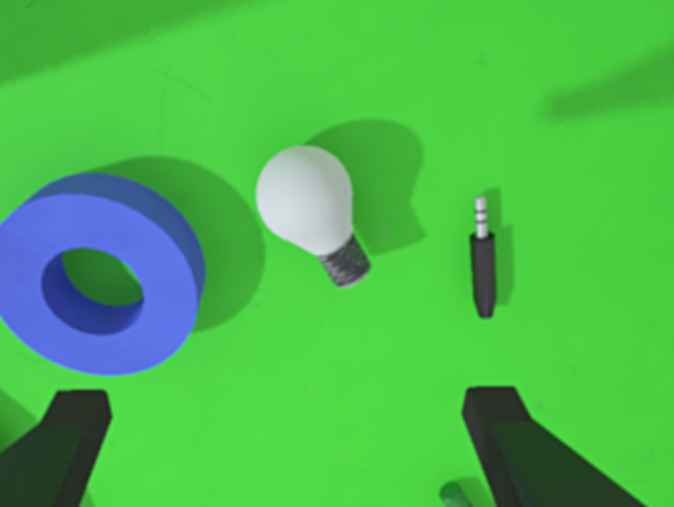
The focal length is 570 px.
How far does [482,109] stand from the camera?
0.585 ft

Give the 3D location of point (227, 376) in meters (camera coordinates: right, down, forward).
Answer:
(-0.043, 0.048, 0.216)

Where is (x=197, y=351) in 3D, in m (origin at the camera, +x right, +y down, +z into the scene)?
(-0.053, 0.037, 0.210)

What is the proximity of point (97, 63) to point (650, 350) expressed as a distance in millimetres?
214

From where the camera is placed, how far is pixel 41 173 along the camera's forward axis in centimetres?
17.8

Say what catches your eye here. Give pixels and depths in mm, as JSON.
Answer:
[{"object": "bulb", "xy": [314, 210], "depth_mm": 159}, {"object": "plug", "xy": [482, 263], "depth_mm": 192}]

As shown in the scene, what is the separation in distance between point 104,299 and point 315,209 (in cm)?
9.1

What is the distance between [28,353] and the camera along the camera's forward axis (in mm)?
207

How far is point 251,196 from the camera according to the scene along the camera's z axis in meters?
0.185

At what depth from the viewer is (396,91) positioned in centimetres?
17.4

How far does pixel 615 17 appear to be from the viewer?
0.170 m

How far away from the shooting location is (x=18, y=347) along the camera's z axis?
8.08 inches

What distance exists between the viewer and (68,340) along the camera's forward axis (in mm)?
183
